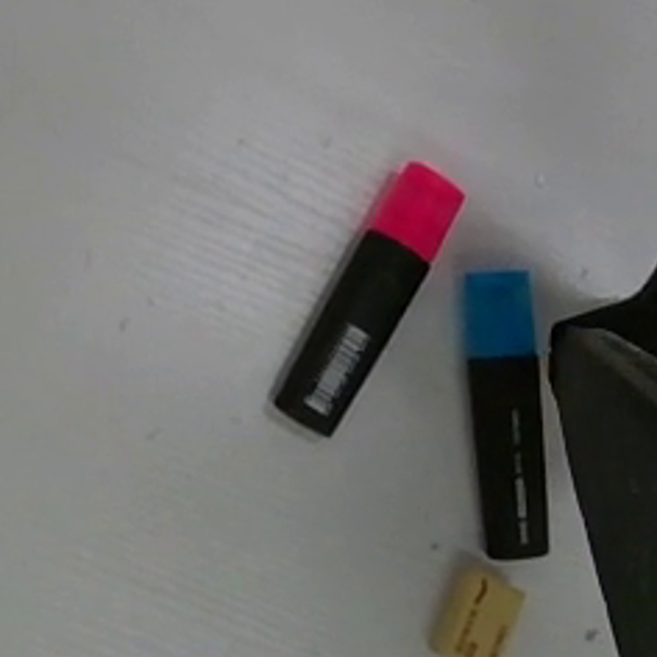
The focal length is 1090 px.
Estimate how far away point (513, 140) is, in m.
0.431
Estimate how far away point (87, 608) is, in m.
0.353
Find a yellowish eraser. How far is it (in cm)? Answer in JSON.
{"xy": [477, 622], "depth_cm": 37.8}
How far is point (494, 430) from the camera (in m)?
0.391
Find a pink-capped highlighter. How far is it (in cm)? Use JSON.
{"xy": [396, 246], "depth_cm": 39.1}
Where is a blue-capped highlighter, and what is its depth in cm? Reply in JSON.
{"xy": [496, 299], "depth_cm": 40.0}
